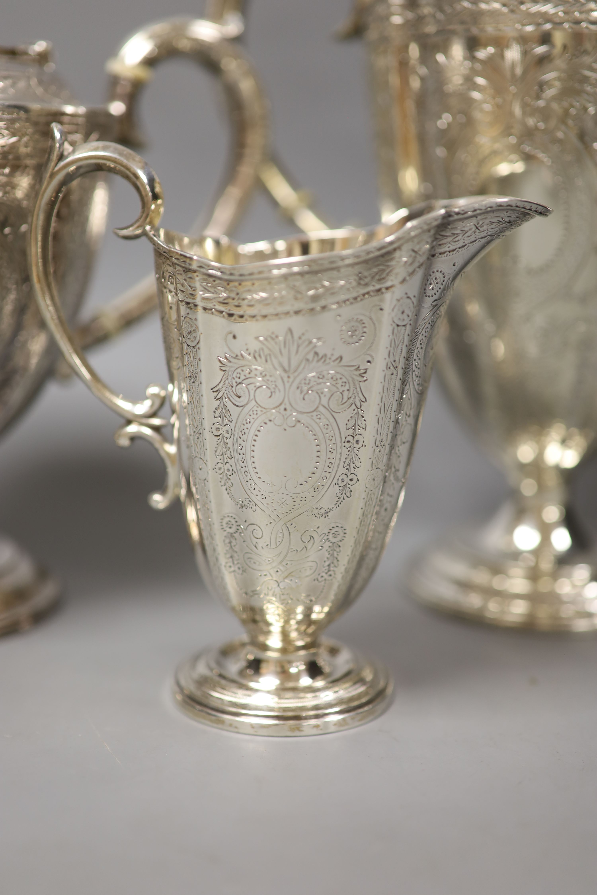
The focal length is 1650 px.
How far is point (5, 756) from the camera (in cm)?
36.5
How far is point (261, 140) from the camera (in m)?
0.47
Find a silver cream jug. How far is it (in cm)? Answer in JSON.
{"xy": [281, 427], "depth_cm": 36.4}
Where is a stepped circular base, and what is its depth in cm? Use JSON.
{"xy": [282, 689], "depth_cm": 38.3}
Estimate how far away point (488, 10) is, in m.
0.42
